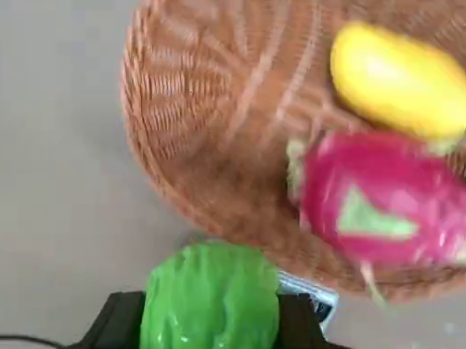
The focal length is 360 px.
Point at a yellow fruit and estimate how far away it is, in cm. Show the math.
Position in the image: (402, 83)
Opposite edges: (387, 124), (416, 40)
Size in the image = √((416 - 387)² + (124 - 40)²) = 89 px
Actual size ≈ 6.3 cm
Distance = focal length · actual size / size in the image = 360 · 6.3 / 89 = 25.5 cm
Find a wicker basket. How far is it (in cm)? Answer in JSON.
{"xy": [226, 78], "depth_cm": 31.5}
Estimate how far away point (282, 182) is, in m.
0.331
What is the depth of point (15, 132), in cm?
33.6
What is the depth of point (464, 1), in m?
0.245
